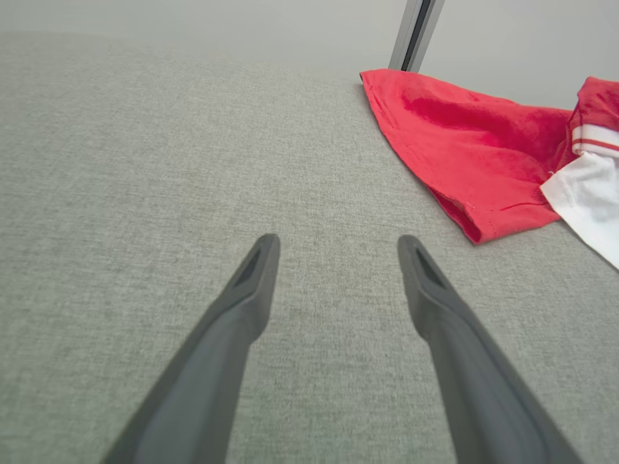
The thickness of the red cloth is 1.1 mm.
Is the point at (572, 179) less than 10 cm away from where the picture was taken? no
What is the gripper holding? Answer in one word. Nothing
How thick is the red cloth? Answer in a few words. 1.1 mm
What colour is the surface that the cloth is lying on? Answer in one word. Grey
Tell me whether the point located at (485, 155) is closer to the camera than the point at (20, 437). no
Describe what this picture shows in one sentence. Two grey gripper fingers are open above a grey fabric-like surface, with red and white cloth lying towards the upper right.
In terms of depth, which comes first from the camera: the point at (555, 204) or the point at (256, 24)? Pretty sure it's the point at (555, 204).
